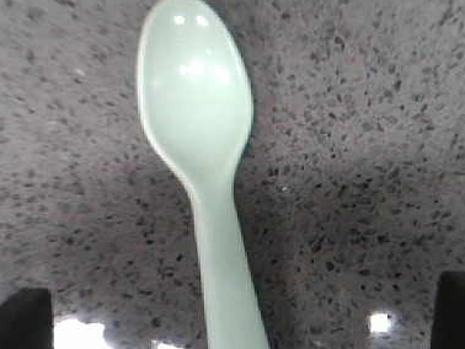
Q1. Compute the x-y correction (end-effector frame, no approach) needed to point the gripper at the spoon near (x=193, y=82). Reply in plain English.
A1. It needs 1.3 cm to the left and 3.1 cm up.

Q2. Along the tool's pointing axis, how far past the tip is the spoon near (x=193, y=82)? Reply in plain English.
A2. The spoon near (x=193, y=82): 6.7 cm.

